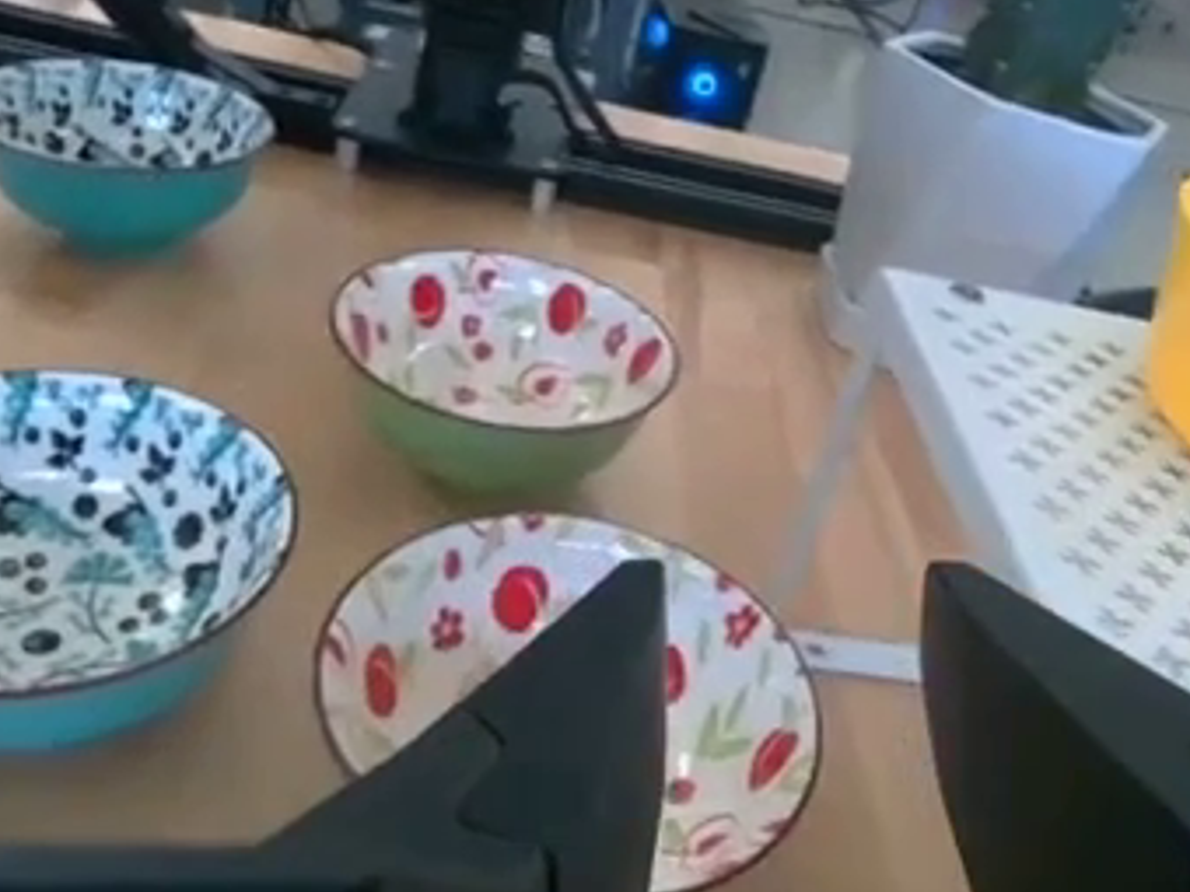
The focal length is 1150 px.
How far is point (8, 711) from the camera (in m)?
0.248
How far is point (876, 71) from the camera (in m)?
0.587
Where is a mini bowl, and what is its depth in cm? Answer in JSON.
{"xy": [12, 543], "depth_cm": 33.2}
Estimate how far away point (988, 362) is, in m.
0.295
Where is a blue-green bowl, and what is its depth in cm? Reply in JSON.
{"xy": [71, 110], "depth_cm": 54.5}
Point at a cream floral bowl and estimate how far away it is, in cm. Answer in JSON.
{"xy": [509, 351], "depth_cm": 50.0}
